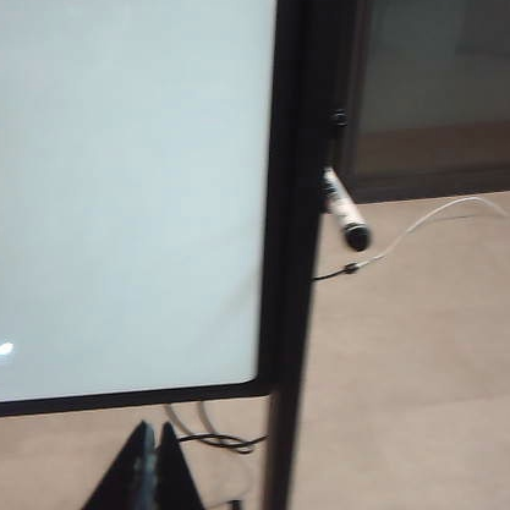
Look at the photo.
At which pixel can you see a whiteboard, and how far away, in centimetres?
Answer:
[43, 142], 33.9 centimetres
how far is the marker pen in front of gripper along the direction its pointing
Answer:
about 23.6 centimetres
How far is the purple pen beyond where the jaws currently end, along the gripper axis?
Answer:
no purple pen visible
